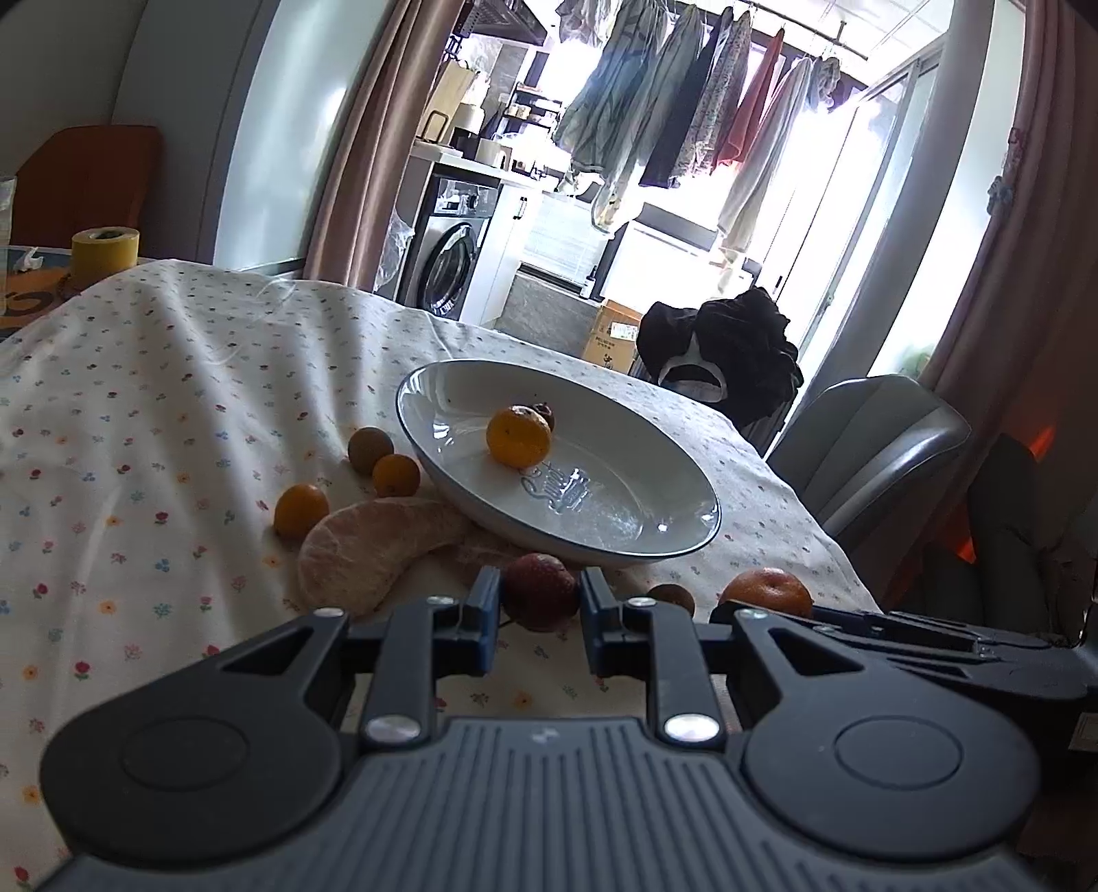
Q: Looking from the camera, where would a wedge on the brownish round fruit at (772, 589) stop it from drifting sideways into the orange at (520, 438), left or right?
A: Left.
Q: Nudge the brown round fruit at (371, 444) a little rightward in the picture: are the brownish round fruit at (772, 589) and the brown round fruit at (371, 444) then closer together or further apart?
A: Closer together.
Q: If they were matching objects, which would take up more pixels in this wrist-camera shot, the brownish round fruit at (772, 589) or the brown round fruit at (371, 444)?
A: The brownish round fruit.
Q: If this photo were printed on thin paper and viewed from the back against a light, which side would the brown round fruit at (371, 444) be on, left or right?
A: Right.
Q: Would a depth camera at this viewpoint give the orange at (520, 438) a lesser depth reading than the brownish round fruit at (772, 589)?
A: No.
